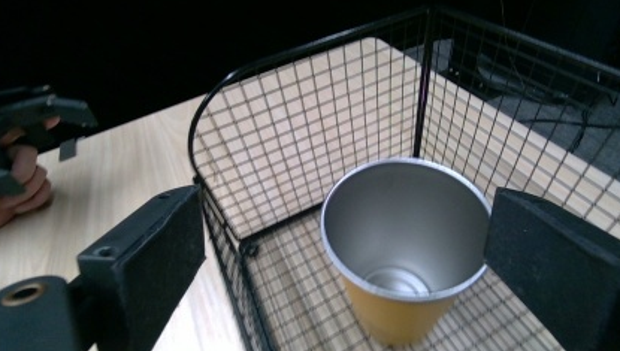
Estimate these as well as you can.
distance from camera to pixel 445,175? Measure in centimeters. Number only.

18.0

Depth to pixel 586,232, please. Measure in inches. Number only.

2.6

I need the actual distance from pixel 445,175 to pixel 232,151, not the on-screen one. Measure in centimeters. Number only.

28.5

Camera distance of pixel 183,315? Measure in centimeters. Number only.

27.0

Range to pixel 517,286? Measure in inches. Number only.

3.2

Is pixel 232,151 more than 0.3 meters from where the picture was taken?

yes

